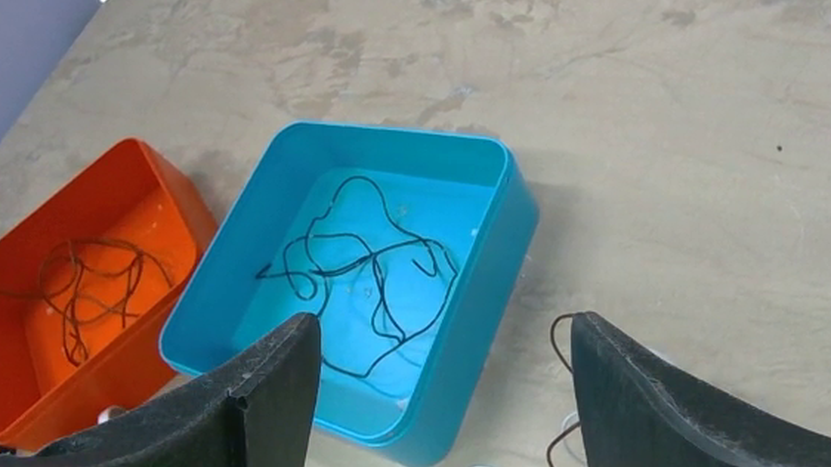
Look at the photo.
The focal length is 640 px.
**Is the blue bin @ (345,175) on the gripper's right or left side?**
Left.

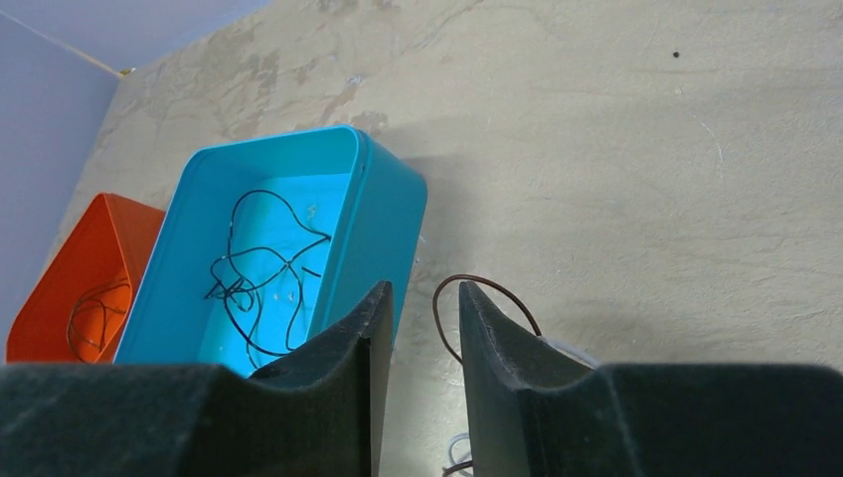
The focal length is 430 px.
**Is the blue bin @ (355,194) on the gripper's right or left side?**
Left.

